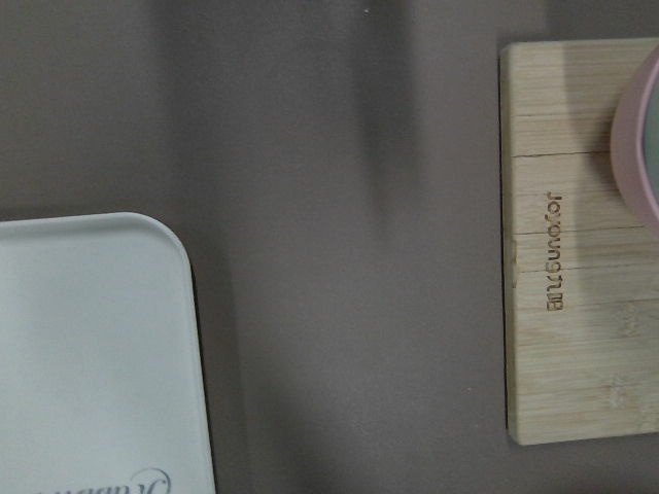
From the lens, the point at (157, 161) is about 27.7 cm away.
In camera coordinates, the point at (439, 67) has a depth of 27.7 cm.
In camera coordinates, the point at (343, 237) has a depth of 28.5 cm.
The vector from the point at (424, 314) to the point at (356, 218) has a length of 7.2 cm.
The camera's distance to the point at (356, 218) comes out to 28.5 cm.
